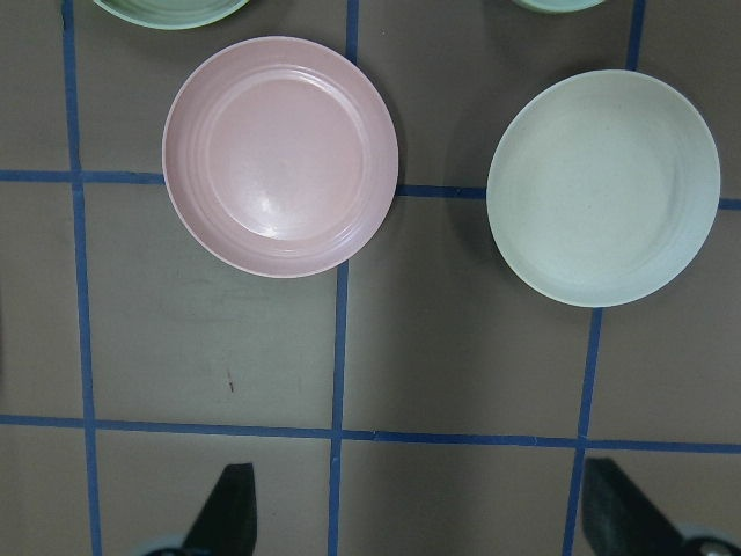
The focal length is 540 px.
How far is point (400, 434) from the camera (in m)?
0.527
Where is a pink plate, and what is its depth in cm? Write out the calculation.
Pixel: (280, 156)
Endpoints: (280, 36), (280, 278)
Span in pixels = 278 - 36 = 242 px
True span ≈ 20.3 cm
Distance from the camera = focal length * true span / span in pixels = 540 * 20.3 / 242 = 45.3 cm
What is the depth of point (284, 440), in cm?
52.8
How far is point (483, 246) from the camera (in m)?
0.493
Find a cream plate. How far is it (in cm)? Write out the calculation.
Pixel: (599, 189)
Endpoints: (517, 275), (689, 102)
Span in pixels = sqrt((689 - 517)^2 + (275 - 102)^2) = 244 px
True span ≈ 19.9 cm
Distance from the camera = focal length * true span / span in pixels = 540 * 19.9 / 244 = 44.0 cm
